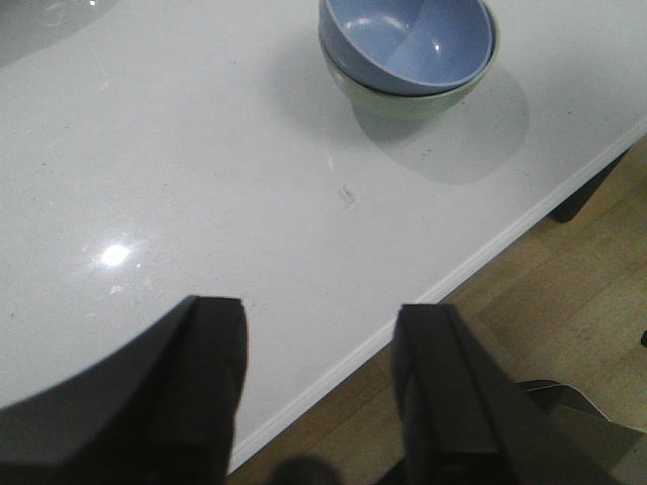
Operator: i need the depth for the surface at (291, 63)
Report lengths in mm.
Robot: 435 mm
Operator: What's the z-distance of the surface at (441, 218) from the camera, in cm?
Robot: 36.4 cm
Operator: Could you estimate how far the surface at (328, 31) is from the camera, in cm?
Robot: 34.3 cm
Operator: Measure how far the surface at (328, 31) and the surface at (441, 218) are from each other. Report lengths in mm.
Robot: 155 mm
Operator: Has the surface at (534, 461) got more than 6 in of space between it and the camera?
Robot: Nope
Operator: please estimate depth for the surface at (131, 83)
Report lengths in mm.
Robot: 427 mm
